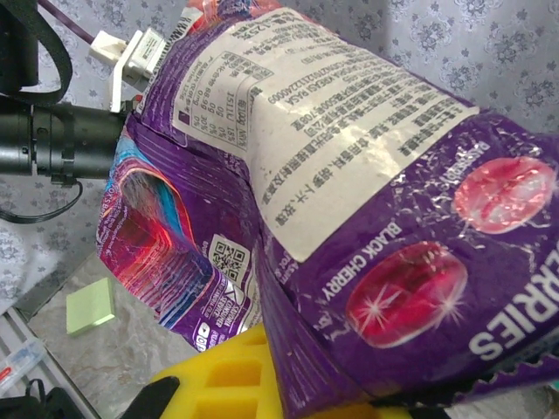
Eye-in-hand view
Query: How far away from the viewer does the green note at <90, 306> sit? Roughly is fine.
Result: The depth is 580 millimeters.
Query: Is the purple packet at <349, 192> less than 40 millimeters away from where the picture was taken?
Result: No
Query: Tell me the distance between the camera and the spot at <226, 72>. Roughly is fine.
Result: The depth is 77 millimeters.
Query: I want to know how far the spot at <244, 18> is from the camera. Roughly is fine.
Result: It's about 88 millimeters away.
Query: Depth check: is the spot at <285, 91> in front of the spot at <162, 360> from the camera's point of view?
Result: Yes
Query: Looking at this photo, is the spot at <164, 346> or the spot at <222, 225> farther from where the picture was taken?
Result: Probably the spot at <164, 346>.
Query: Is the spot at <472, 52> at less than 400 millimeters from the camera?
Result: No
